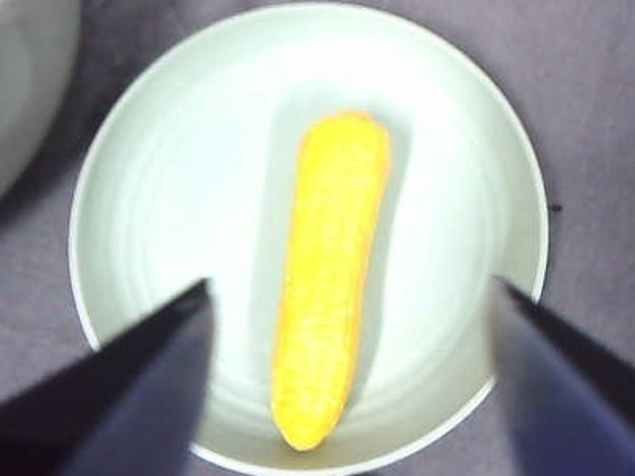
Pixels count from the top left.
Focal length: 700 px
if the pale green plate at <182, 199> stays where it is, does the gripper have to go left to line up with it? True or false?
true
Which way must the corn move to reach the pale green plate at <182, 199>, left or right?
left
